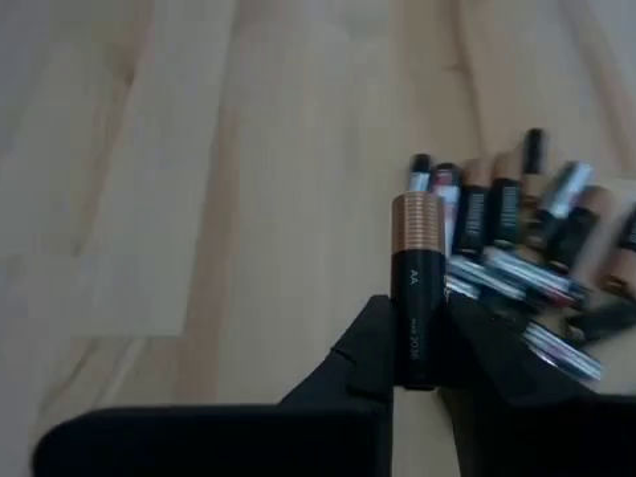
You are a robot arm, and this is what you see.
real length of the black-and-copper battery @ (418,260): 4.7 centimetres
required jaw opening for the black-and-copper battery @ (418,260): 1.2 centimetres
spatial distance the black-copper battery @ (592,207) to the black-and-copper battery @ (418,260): 13.6 centimetres
